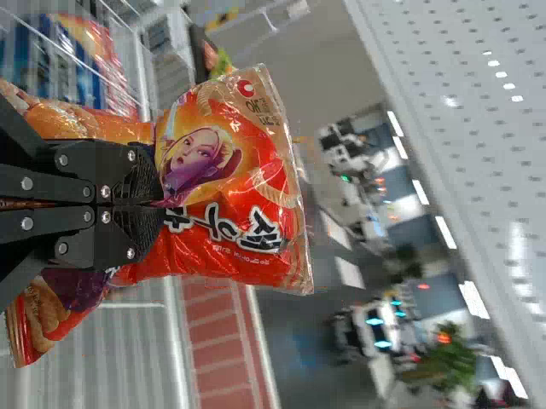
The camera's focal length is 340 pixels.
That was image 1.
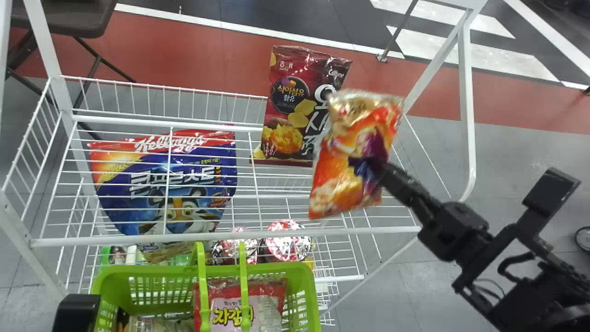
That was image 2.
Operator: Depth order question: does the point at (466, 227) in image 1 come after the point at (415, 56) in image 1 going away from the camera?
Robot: Nope
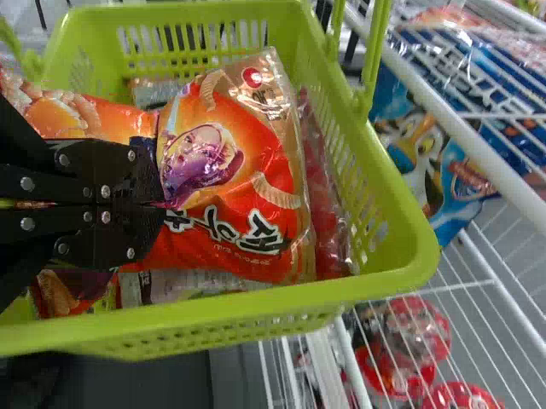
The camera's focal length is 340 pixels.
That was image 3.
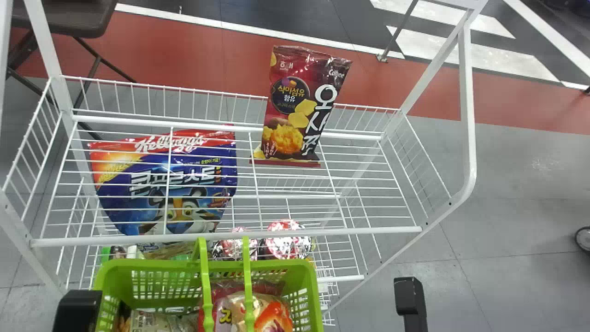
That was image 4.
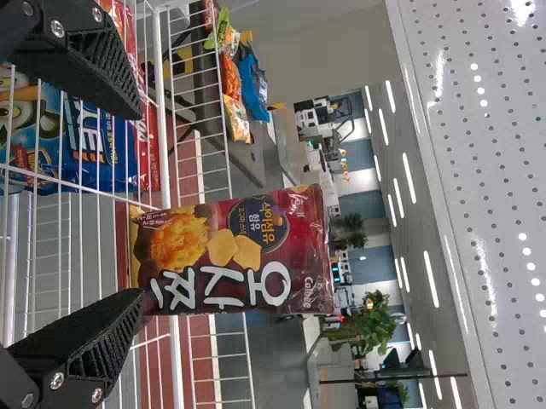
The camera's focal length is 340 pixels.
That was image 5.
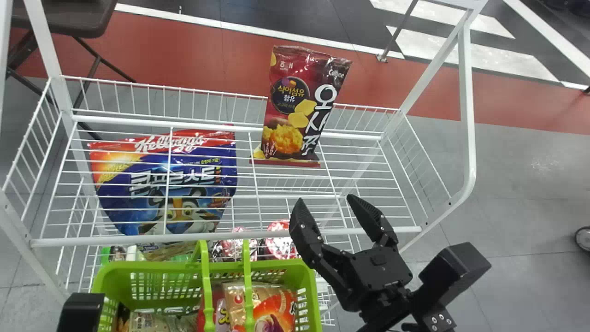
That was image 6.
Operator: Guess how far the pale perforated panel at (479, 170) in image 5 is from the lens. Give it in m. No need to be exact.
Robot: 0.38
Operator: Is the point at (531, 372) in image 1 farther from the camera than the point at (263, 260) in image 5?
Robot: Nope
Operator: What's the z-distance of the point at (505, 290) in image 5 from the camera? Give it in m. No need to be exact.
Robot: 0.35
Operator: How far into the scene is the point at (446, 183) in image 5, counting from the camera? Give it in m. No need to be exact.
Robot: 0.39
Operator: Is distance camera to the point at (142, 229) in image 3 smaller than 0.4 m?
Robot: Yep
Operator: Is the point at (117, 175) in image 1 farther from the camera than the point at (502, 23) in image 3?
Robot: Nope
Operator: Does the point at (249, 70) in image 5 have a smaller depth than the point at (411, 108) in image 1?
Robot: Nope
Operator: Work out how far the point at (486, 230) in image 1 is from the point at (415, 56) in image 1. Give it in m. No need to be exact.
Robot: 0.21
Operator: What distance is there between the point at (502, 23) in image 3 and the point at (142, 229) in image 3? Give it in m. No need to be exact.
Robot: 0.51
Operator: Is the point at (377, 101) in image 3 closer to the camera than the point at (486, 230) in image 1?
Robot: Nope
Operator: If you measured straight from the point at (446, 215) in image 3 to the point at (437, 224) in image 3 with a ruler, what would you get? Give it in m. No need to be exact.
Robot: 0.02
